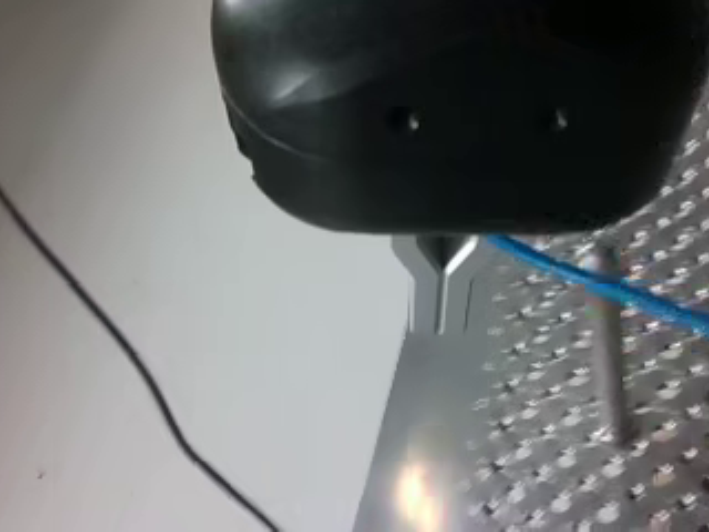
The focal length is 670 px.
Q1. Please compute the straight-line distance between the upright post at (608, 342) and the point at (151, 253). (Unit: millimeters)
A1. About 347 millimeters.

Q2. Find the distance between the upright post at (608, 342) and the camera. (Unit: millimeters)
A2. Roughly 216 millimeters.

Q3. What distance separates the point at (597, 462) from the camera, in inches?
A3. About 11.6 inches.

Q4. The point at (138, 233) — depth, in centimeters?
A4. Around 49.5 centimeters.

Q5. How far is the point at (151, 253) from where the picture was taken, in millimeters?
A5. Maybe 478 millimeters.

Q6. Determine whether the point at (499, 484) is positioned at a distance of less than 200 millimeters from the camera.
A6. No.

